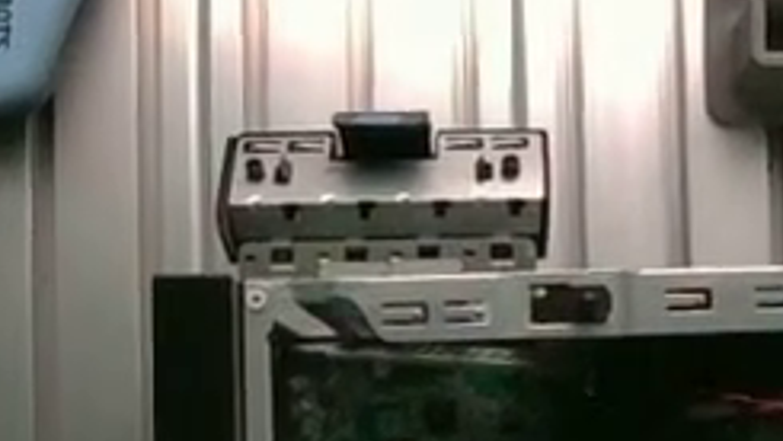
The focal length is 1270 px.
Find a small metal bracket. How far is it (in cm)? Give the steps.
Location: (388, 193)
Endpoints: (218, 195), (547, 189)
Span in the image = sqrt((547 - 218)^2 + (195 - 189)^2) = 329 px
True span ≈ 8.9 cm
Distance from the camera = focal length * true span / span in the image = 1270 * 8.9 / 329 = 34.4 cm
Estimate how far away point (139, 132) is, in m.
0.47
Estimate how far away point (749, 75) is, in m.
0.46
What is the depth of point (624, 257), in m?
0.48
